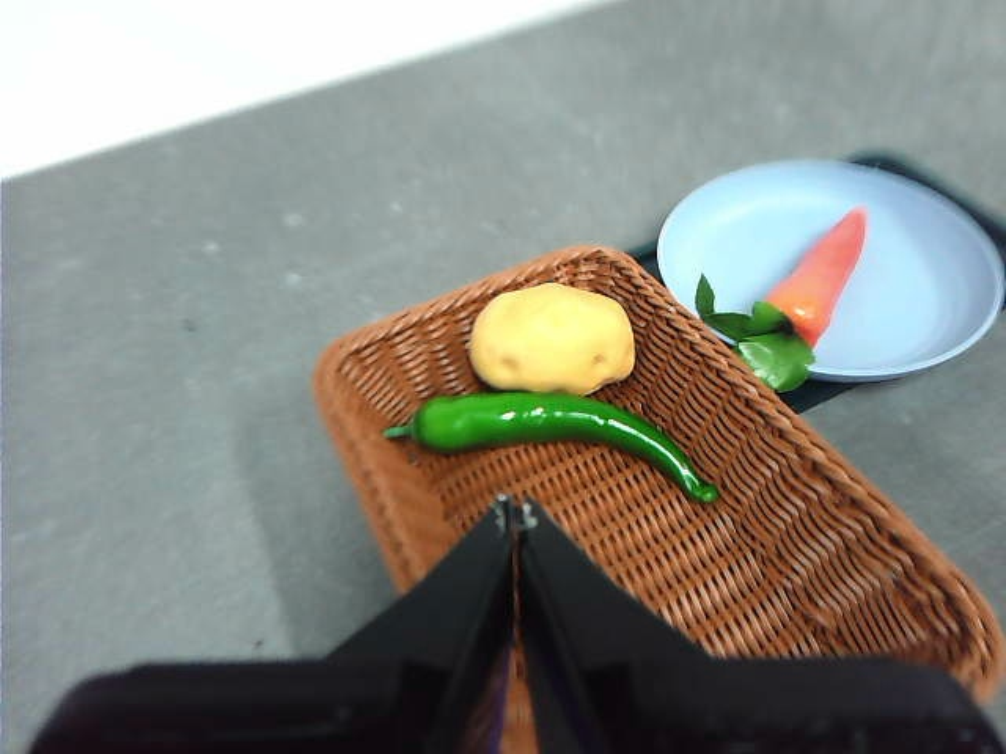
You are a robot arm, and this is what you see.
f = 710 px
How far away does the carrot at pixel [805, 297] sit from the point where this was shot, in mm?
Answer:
417 mm.
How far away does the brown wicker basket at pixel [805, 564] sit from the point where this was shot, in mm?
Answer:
322 mm.
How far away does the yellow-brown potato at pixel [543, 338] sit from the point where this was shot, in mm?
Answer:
365 mm.
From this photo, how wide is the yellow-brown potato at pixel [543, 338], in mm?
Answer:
58 mm.
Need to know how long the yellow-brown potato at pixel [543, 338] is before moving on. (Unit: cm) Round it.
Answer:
9 cm.
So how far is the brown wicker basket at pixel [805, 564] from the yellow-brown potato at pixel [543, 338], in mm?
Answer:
162 mm.
